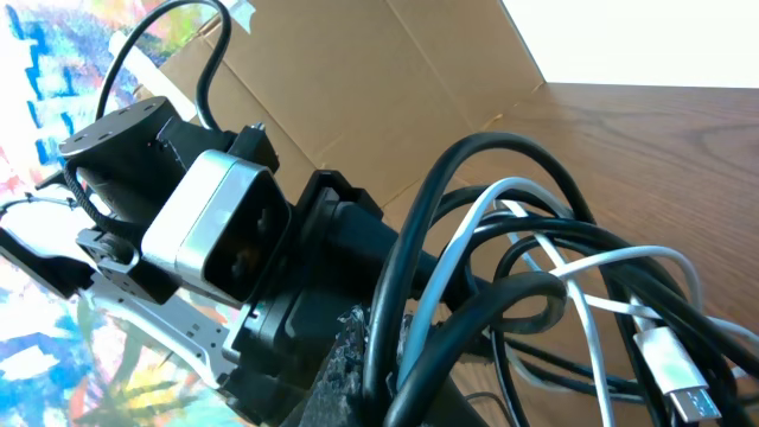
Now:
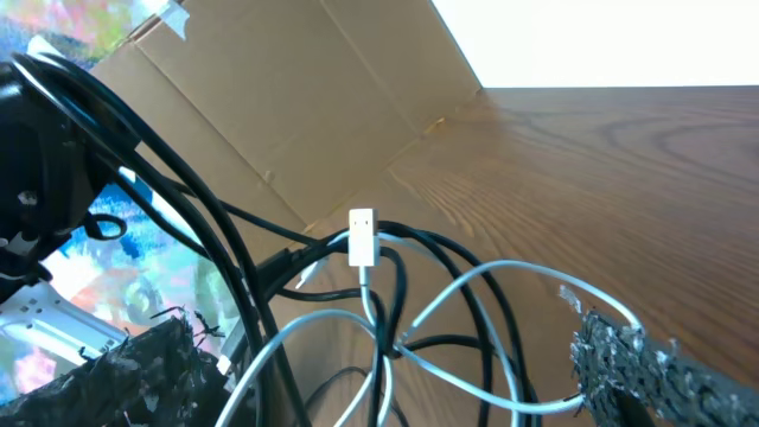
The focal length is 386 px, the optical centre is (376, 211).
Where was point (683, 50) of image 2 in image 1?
out of view
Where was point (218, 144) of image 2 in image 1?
[277, 135]
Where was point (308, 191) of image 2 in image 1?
[362, 184]
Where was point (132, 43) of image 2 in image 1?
[201, 37]
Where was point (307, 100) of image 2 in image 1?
[365, 93]
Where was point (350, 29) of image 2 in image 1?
[411, 21]
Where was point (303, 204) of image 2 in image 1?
hidden
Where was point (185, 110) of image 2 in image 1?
[247, 102]
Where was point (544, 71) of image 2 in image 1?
[619, 68]
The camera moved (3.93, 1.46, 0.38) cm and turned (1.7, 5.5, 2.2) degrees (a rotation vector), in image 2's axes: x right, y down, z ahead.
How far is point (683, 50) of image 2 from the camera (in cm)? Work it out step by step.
Same point in image 1: out of view, so can't triangulate
Depth ≈ 48.5 cm
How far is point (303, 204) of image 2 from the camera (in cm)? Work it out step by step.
Same point in image 1: hidden, so can't triangulate
Depth ≈ 102.5 cm
